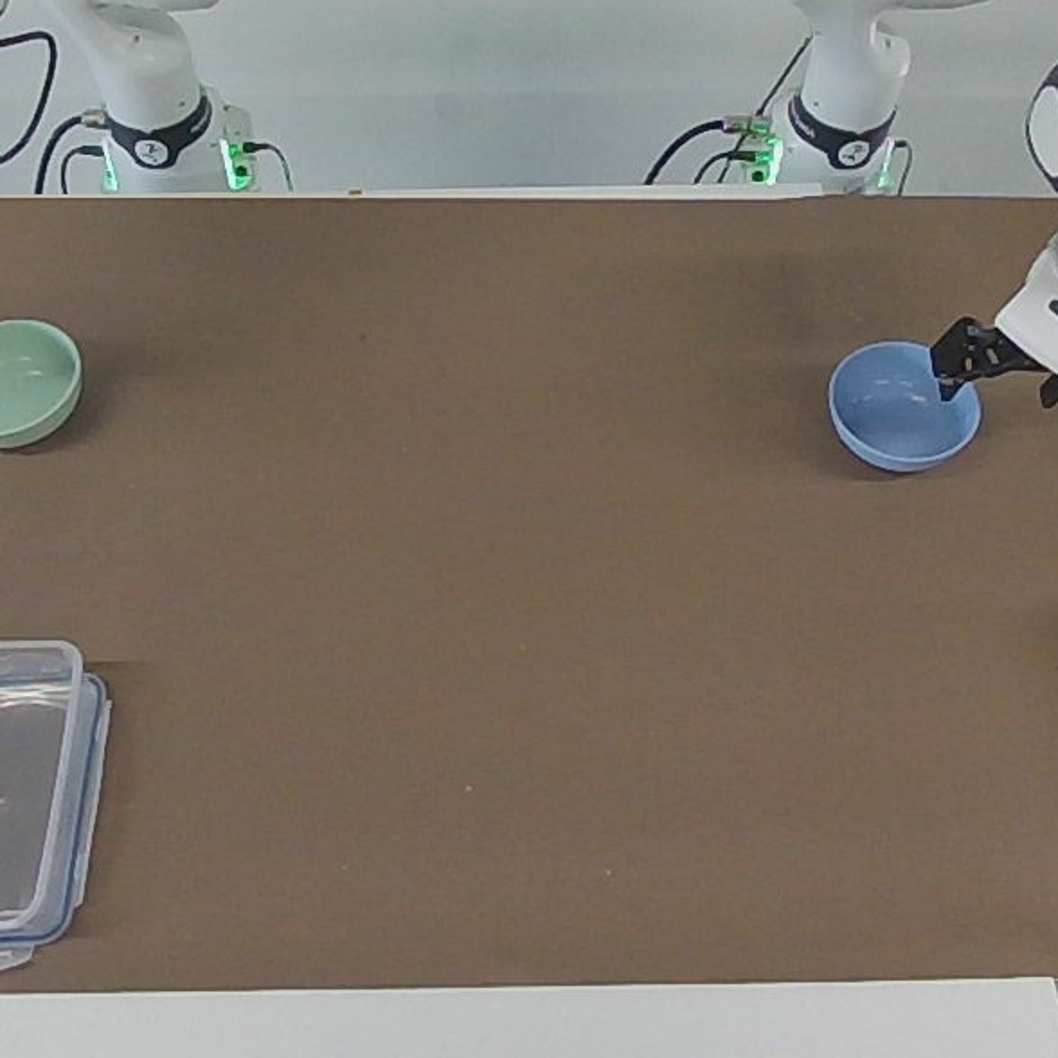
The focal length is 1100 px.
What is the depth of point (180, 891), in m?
0.821
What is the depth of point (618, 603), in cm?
96.3
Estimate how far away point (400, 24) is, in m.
1.773
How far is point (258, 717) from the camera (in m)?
0.897
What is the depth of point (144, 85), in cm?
121.2
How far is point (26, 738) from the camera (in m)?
0.879
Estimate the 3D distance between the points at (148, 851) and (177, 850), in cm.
2.1
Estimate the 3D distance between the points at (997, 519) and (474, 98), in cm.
121.8
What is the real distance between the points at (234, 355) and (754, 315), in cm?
53.7
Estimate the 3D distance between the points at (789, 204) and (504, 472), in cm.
48.4
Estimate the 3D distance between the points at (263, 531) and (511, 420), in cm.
25.8
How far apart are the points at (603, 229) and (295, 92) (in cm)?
87.0
